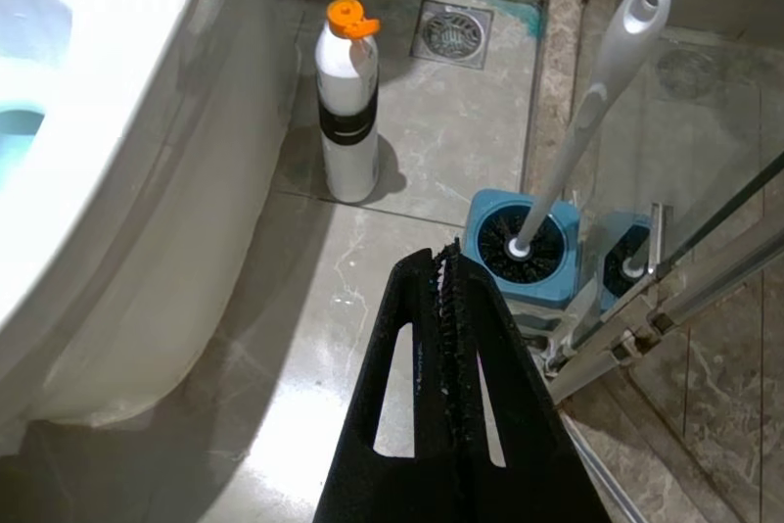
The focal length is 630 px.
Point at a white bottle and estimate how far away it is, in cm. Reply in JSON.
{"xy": [345, 45], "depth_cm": 53.3}
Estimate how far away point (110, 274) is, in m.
0.384
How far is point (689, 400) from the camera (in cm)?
67.3
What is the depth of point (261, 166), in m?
0.727
